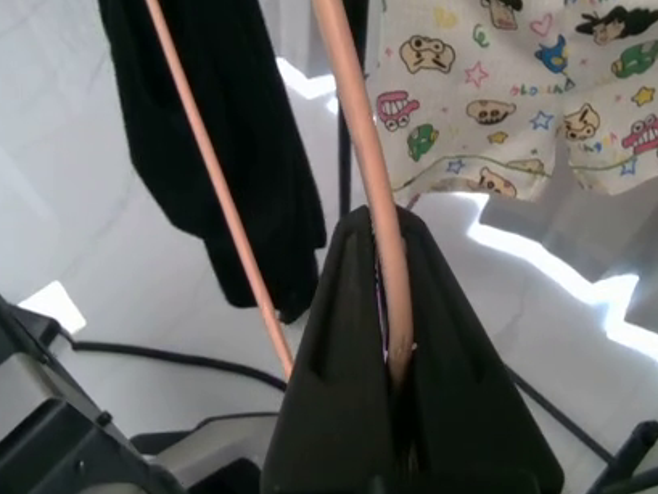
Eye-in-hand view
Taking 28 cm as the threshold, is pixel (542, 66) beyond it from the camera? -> yes
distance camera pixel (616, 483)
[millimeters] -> approximately 999 mm
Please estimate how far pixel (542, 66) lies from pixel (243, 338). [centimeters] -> approximately 89.8 cm
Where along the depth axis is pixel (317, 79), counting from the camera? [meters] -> approximately 1.656 m
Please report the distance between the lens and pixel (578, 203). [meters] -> approximately 1.124 m
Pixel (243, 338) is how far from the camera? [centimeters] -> approximately 121.1 cm
